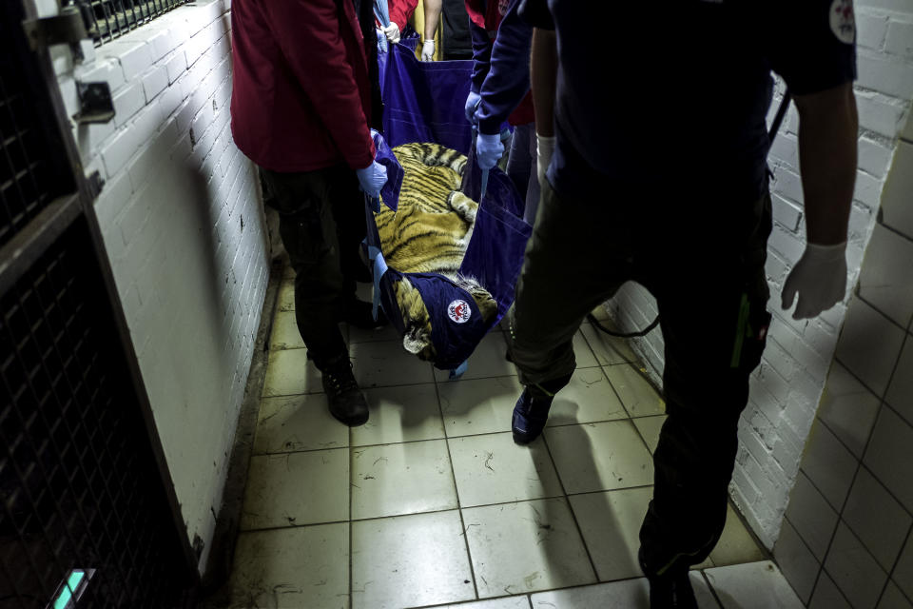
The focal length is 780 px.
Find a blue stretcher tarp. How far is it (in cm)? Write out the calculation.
Location: (497, 212)
Edge pixels: (415, 38), (469, 355)
Apparent span = √((469 - 415)² + (355 - 38)²) = 322 px
Physical span ≈ 104.4 cm
Depth = focal length × physical span / apparent span = 780 × 104.4 / 322 = 252.9 cm
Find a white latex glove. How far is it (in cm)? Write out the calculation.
Location: (816, 280)
Edge pixels: (792, 318), (845, 241)
Apparent span = √((845 - 792)² + (318 - 241)²) = 93 px
Physical span ≈ 18.8 cm
Depth = focal length × physical span / apparent span = 780 × 18.8 / 93 = 157.7 cm
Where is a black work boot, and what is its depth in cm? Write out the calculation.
Location: (344, 394)
Edge pixels: (333, 364), (356, 426)
Apparent span = √((356 - 333)² + (426 - 364)²) = 66 px
Physical span ≈ 20.5 cm
Depth = focal length × physical span / apparent span = 780 × 20.5 / 66 = 242.3 cm
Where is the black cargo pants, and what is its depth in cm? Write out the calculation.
Location: (690, 324)
Edge pixels: (619, 192), (710, 549)
Apparent span = √((710 - 619)² + (549 - 192)²) = 368 px
Physical span ≈ 80.3 cm
Depth = focal length × physical span / apparent span = 780 × 80.3 / 368 = 170.2 cm
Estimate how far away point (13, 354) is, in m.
1.313
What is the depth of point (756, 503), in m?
2.076
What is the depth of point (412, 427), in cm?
243.3
